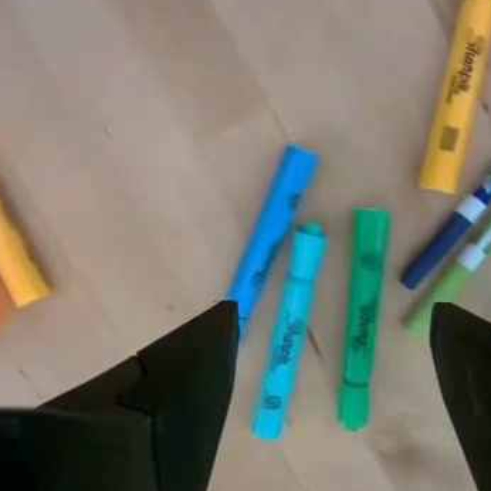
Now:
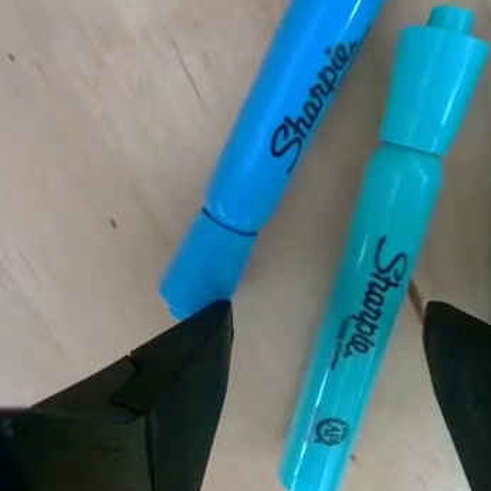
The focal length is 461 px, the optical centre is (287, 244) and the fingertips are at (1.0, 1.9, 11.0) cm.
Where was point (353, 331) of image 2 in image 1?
[279, 353]
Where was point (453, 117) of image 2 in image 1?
[316, 266]
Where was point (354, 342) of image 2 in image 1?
[280, 359]
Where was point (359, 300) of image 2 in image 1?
[281, 339]
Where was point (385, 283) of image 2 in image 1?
[291, 332]
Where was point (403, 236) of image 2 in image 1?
[298, 311]
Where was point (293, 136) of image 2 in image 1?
[259, 277]
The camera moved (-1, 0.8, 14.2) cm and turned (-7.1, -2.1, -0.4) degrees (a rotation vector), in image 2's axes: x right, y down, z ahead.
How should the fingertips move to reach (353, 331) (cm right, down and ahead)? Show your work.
In image 1: (279, 353)
Lens distortion: small
Without the rotation = (279, 353) rotated by (7.1, 2.1, 0.4) degrees = (295, 294)
Parallax in x = 295 − 353 = -58 px
Pixels from centre = 295 − 287 = 8 px
Depth = (focal length × move right − pixels from centre × move ahead) ÷ parallax = (461 × (-1) − 8 × 14.2) ÷ (-58) = (-461 − 113.6) ÷ (-58) = -574.6 ÷ (-58) = 9.9 cm
Right of the camera = (x − centre x) × depth ÷ focal length = (353 − 287) × 9.9 ÷ 461 = 1.4 cm
Down from the camera = (y − centre y) × depth ÷ focal length = (331 − 244) × 9.9 ÷ 461 = 1.9 cm
Offset = (right, down, depth) − fingertips = (1.4, 1.9, 9.9) − (1.0, 1.9, 11.0) = (0.4, 0.0, -1.1) cm
Between the fingers? yes
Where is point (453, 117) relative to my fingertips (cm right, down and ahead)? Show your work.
In image 1: (316, 266)
Lens distortion: small
Without the rotation = (316, 266) rotated by (7.1, 2.1, 0.4) degrees = (333, 209)
Parallax in x = 333 − 453 = -120 px
Pixels from centre = 333 − 287 = 46 px
Depth = (focal length × move right − pixels from centre × move ahead) ÷ parallax = (461 × (-1) − 46 × 14.2) ÷ (-120) = (-461 − 653.2) ÷ (-120) = -1114.2 ÷ (-120) = 9.3 cm
Right of the camera = (x − centre x) × depth ÷ focal length = (453 − 287) × 9.3 ÷ 461 = 3.3 cm
Down from the camera = (y − centre y) × depth ÷ focal length = (117 − 244) × 9.3 ÷ 461 = -2.6 cm
Offset = (right, down, depth) − fingertips = (3.3, -2.6, 9.3) − (1.0, 1.9, 11.0) = (2.3, -4.5, -1.7) cm
Between the fingers? no
